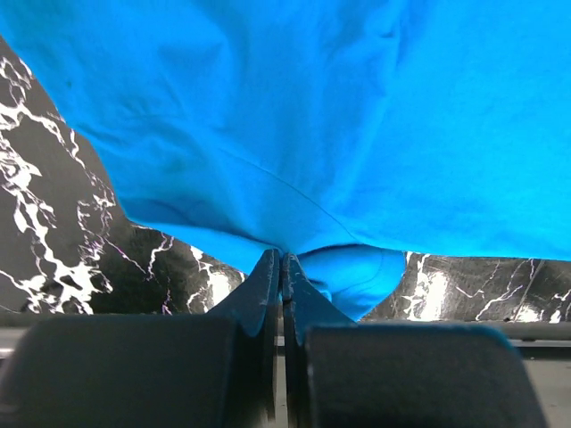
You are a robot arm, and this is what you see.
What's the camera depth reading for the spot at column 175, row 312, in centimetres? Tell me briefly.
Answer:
Approximately 26.8 cm.
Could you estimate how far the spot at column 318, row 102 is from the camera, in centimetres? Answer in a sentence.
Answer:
Its depth is about 18.5 cm.
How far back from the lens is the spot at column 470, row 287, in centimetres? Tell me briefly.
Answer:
Looks like 25.5 cm.
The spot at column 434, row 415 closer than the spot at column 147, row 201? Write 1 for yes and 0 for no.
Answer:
1
